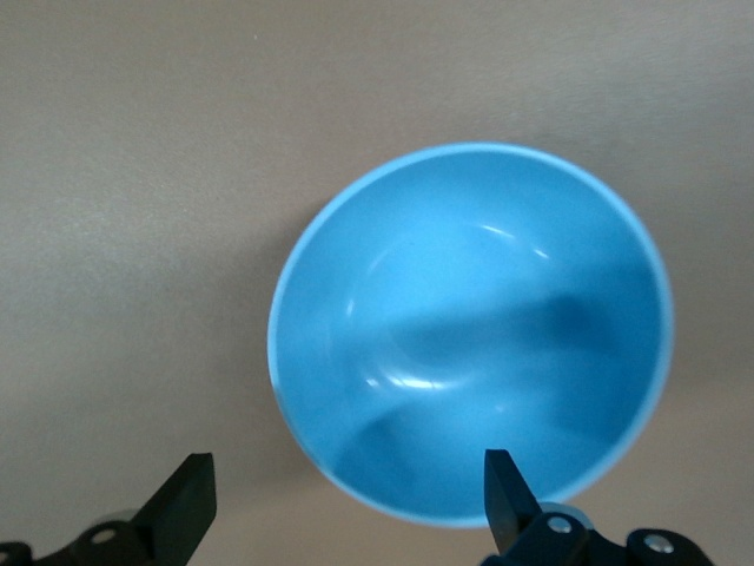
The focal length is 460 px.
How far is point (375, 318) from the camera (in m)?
0.196
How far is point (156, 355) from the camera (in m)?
0.209
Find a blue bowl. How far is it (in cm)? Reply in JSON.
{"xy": [473, 303], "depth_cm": 20.0}
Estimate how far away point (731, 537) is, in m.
0.232
